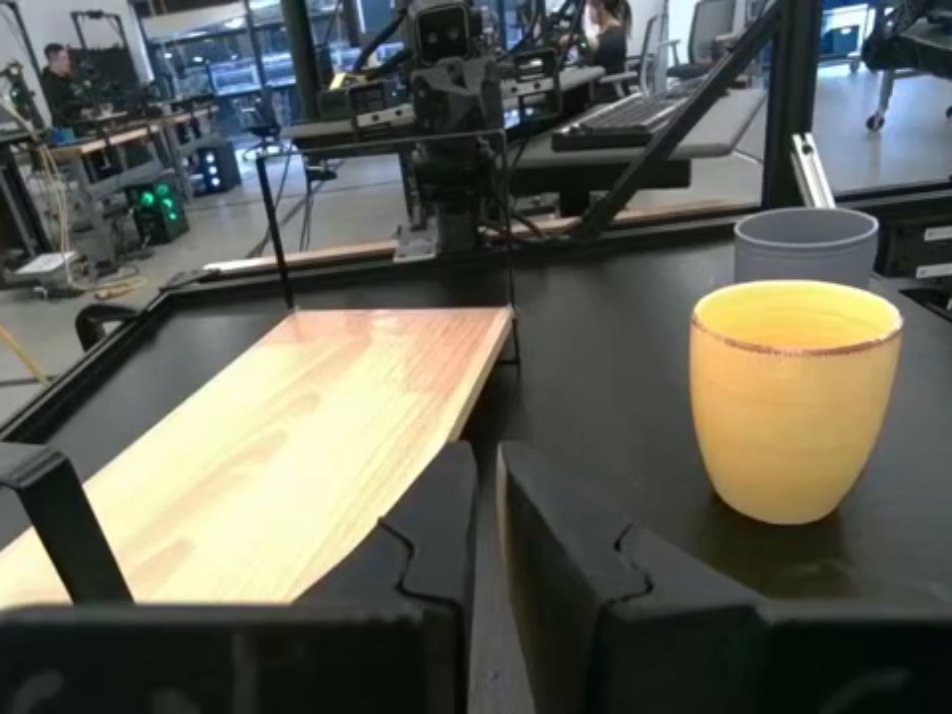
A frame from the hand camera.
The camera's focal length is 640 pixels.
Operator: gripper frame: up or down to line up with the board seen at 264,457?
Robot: down
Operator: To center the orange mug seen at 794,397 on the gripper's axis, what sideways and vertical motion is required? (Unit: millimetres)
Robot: 149 mm to the right, 53 mm down
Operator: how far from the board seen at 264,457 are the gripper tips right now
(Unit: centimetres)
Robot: 28.8 cm
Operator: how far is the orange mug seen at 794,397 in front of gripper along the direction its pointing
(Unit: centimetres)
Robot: 16.0 cm
